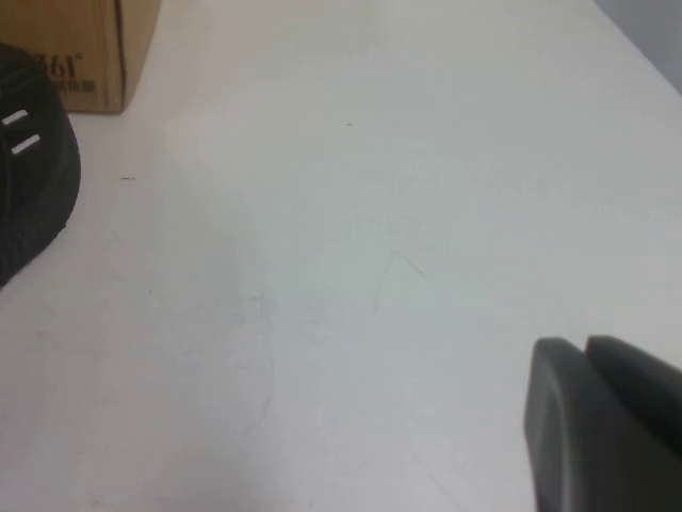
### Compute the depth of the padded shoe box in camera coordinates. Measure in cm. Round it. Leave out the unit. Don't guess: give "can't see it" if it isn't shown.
33

